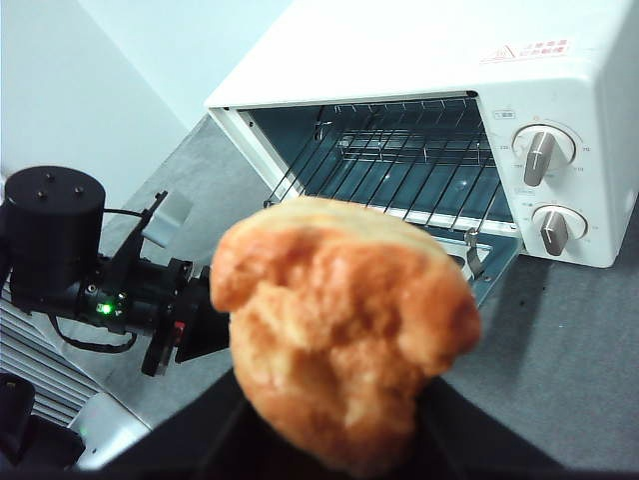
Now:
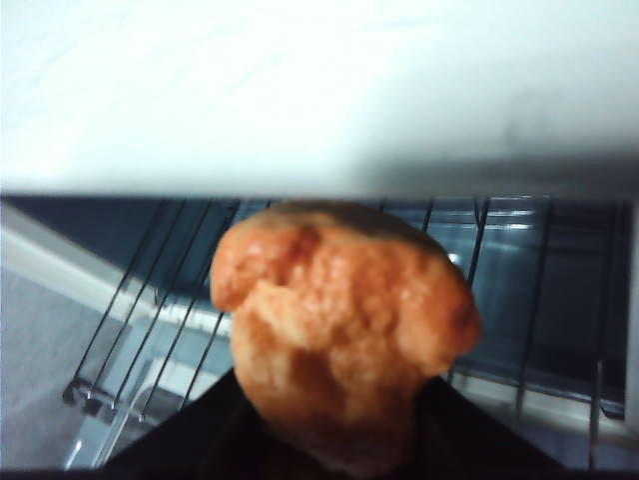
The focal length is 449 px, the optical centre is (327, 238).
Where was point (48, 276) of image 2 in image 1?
[260, 166]
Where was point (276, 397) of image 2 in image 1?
moved
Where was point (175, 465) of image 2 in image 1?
on the gripper
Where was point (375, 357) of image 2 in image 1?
moved
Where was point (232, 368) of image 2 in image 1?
on the gripper
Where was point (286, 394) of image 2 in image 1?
moved
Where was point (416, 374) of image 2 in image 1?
on the gripper
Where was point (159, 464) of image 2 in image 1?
on the gripper
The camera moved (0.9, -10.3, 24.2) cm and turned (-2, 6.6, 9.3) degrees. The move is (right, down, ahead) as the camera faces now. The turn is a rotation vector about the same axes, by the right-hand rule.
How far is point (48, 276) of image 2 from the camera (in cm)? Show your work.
In image 1: (260, 166)
Lens distortion: small
With the camera's turn undone = (260, 166) rotated by (2, -6.6, -9.3) degrees = (193, 164)
Parallax in x = 193 - 48 = 145 px
Pixels from centre = 193 - 327 = -134 px
Depth = (focal length * move right - pixels from centre * move ahead) / parallax = (449 * 0.9 - (-134) * 24.2) / 145 = (404.1 - (-3242.8)) / 145 = 3646.9 / 145 = 25.2 cm
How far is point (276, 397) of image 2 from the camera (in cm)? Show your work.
In image 1: it moved, so can't triangulate
Depth ≈ 7.4 cm
